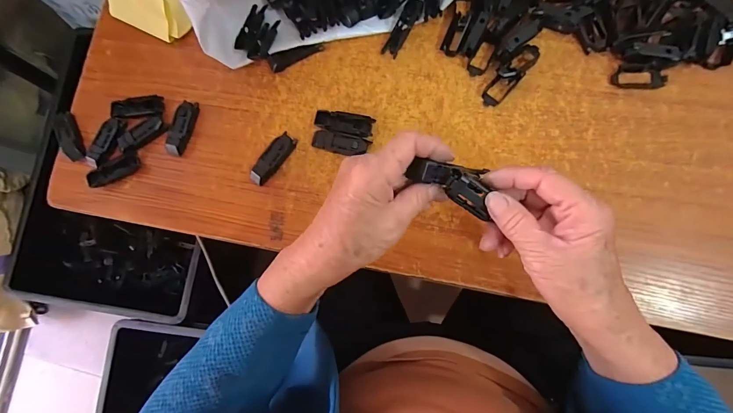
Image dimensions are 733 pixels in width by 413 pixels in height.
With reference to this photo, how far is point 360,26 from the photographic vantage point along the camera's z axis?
1.321ft

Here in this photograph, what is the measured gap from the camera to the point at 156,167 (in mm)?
421

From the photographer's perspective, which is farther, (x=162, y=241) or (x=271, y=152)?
(x=162, y=241)

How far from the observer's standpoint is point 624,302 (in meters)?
0.22

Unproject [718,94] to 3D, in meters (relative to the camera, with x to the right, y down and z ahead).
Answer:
(0.356, -0.113, 0.350)

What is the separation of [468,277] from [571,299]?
14.1 centimetres

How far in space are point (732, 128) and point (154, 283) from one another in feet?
3.16

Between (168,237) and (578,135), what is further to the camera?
(168,237)

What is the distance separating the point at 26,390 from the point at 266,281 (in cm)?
129.9

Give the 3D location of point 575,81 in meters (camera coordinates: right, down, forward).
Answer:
(0.225, -0.134, 0.373)

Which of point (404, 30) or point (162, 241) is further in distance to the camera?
point (162, 241)

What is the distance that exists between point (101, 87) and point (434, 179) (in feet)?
1.46

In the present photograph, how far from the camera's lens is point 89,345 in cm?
110.3

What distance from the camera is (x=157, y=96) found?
0.42 m

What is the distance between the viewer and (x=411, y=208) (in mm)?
261

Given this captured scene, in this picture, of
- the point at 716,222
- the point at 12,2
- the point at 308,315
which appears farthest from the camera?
the point at 12,2

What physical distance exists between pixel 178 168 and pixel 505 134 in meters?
0.38

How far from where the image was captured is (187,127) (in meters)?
0.41

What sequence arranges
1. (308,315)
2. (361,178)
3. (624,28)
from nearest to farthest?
(361,178) < (308,315) < (624,28)

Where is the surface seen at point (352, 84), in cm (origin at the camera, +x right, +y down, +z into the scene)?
(-1.7, -14.3, 40.6)

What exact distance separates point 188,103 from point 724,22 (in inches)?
22.58

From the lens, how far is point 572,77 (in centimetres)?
37.4

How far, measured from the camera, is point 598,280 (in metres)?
0.22
